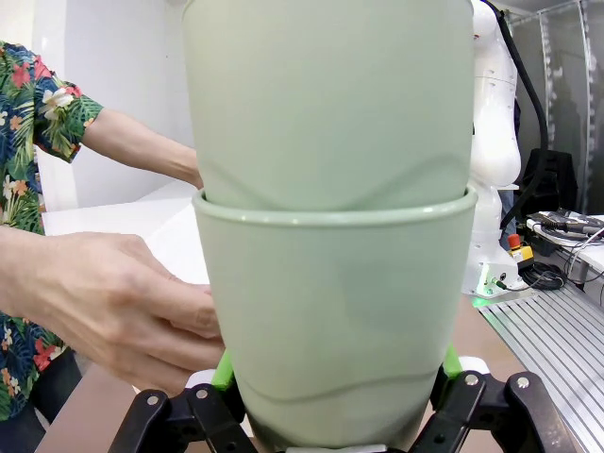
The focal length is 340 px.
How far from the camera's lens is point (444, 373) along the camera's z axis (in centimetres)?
10.0

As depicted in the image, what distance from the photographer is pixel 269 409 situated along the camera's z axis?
90 millimetres

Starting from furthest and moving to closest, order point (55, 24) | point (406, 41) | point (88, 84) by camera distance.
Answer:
point (88, 84), point (55, 24), point (406, 41)

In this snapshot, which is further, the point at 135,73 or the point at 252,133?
the point at 135,73

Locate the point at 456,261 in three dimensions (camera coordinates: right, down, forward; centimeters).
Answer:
(3.6, 0.7, 7.6)

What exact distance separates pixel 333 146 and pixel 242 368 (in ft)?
0.212

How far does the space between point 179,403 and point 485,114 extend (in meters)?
0.804

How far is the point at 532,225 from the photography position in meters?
1.039

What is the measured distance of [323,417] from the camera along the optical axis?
8.4 centimetres

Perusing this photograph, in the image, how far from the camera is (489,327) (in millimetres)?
461

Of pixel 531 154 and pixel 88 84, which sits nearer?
pixel 88 84

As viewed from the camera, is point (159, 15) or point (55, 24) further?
point (159, 15)

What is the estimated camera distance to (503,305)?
29.79 inches

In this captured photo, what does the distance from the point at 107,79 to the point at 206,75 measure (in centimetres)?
240.9

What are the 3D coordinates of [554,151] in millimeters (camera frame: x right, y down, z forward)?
(2290, -748, 2471)

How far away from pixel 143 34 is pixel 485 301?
3012 millimetres

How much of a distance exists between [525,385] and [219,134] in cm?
10.6

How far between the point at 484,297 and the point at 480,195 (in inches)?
10.26

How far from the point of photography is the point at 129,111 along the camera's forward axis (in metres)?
2.229

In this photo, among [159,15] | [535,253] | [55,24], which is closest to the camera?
[535,253]

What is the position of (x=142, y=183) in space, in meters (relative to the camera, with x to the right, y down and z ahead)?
(-1.269, -0.390, 2.460)

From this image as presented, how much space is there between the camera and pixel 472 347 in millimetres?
424

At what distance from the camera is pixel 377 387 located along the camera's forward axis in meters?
0.081
